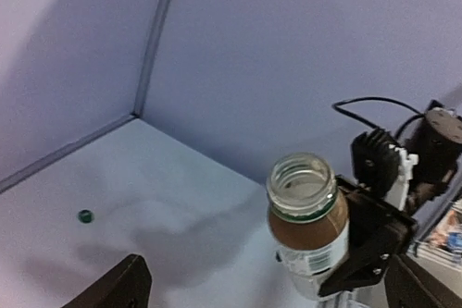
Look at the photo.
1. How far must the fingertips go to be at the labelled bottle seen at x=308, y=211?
0.070m
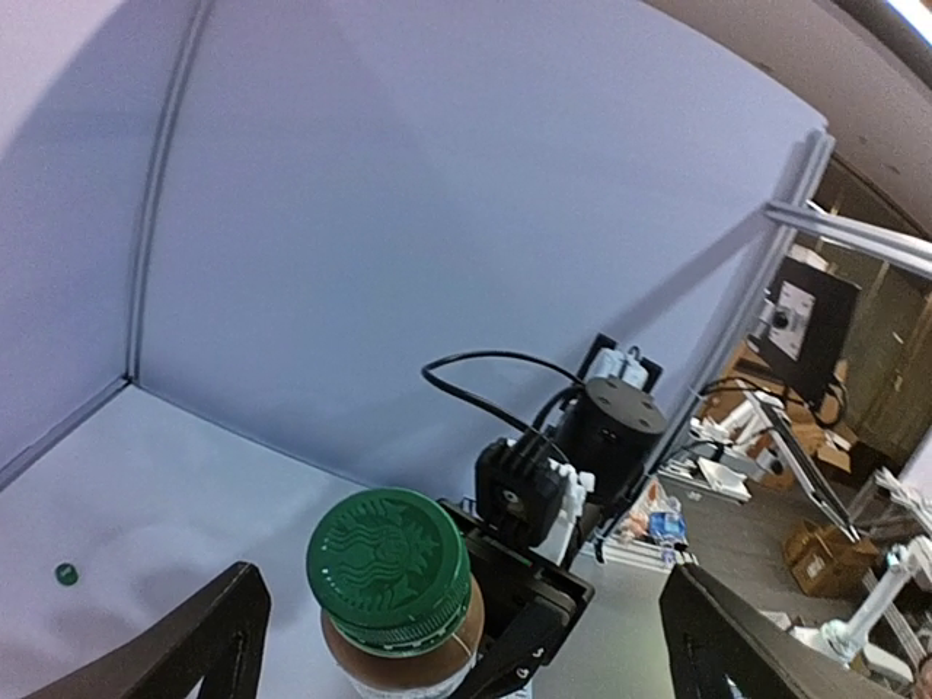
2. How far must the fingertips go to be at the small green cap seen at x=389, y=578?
0.021m
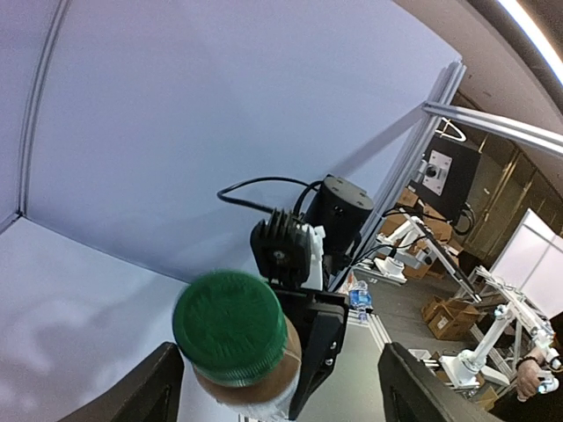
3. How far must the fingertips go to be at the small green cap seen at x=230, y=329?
0.021m
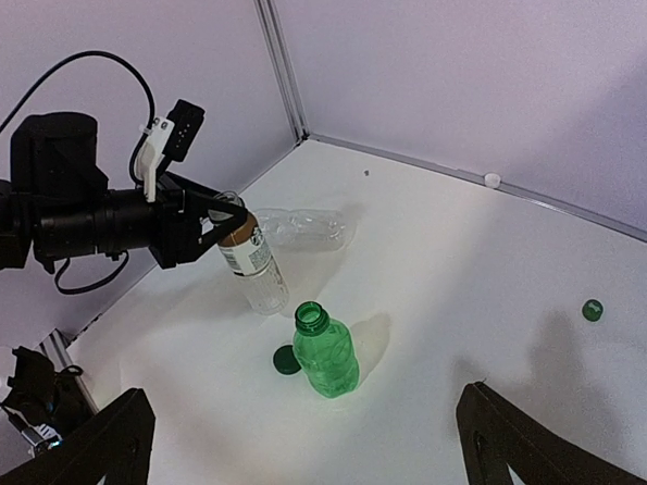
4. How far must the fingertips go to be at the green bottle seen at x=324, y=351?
0.258m
